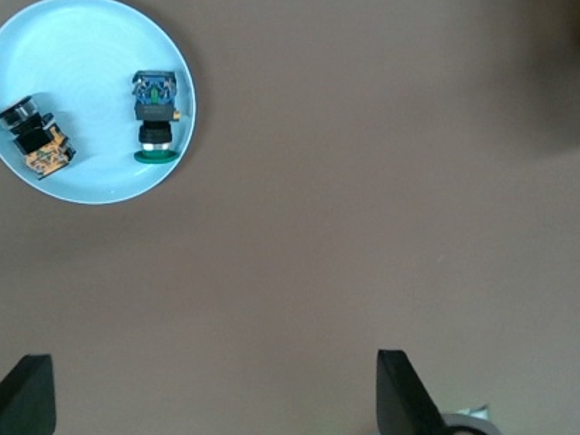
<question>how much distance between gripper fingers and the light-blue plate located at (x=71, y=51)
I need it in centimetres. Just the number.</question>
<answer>37.2</answer>
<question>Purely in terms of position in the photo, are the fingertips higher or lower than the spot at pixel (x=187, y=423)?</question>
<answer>higher</answer>
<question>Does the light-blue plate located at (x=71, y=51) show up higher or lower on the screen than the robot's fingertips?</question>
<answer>higher</answer>
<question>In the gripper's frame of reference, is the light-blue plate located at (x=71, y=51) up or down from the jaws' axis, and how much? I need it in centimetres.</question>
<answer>12.5 up</answer>
